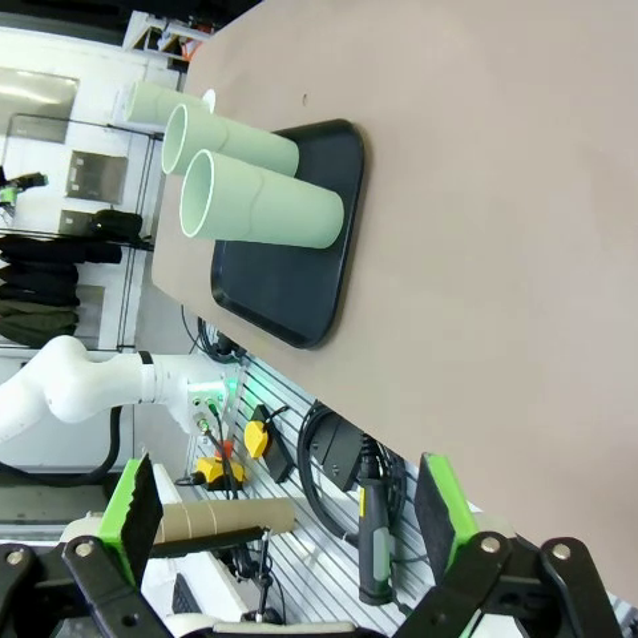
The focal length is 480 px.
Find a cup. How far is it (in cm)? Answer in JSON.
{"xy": [235, 200], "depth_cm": 43.2}
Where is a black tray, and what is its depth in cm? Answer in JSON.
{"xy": [282, 289], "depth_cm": 61.1}
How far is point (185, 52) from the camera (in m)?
3.167
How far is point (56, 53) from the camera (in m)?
3.387
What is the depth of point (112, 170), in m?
3.997
